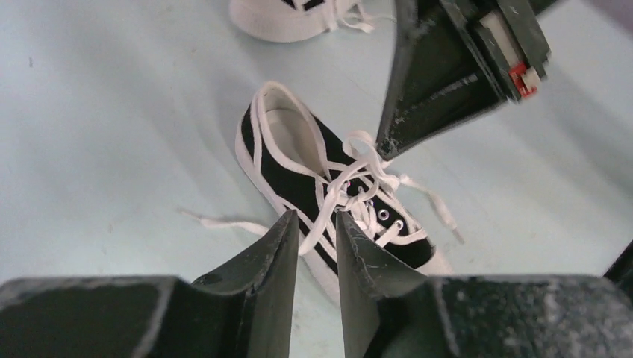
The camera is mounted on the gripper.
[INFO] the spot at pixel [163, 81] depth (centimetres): 34.2
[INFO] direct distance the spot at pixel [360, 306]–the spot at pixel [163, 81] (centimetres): 35.0
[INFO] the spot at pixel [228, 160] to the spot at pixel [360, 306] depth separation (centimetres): 24.5
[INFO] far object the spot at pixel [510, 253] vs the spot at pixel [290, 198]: spot at pixel [510, 253]
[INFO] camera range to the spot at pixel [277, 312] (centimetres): 8.9
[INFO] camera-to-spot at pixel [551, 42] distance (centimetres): 46.6
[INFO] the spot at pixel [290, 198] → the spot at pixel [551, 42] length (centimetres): 47.3
